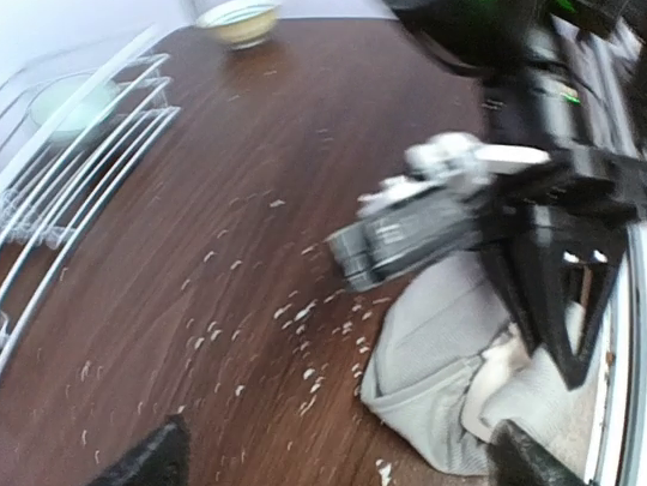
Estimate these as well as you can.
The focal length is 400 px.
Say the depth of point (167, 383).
The z-distance from the camera to point (167, 383) is 232 millimetres.
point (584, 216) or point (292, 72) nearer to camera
From the camera's viewpoint, the closer of point (584, 216) and point (292, 72) is point (584, 216).
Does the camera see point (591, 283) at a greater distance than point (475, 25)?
yes
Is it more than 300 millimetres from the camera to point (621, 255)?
no
